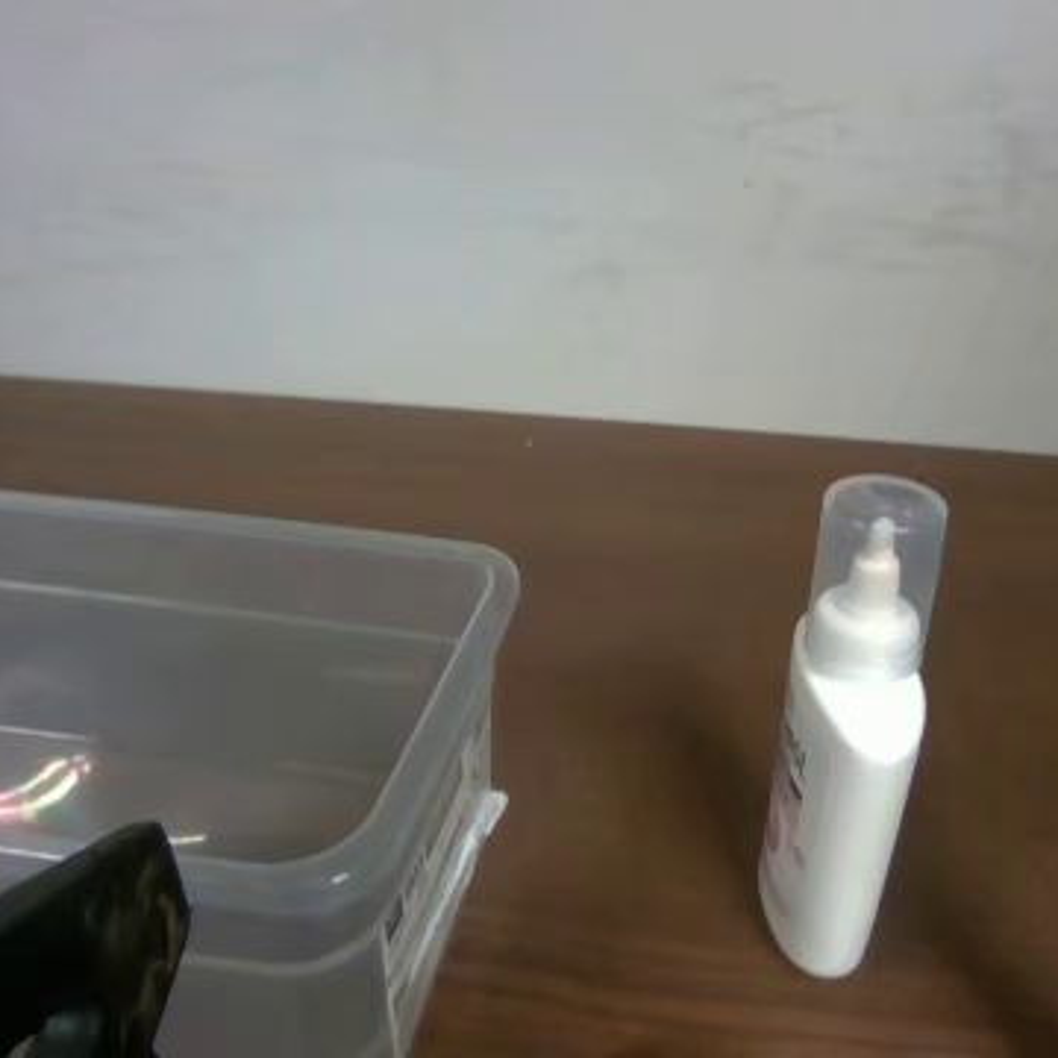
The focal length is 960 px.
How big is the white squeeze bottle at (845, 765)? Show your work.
Physical size ≈ 14.5 cm
Edge pixels: (814, 975), (889, 478)
Size in pixels = √((889 − 814)² + (975 − 478)²) = 503 px
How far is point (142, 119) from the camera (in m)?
0.571
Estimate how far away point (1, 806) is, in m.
0.317
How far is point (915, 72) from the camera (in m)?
0.519
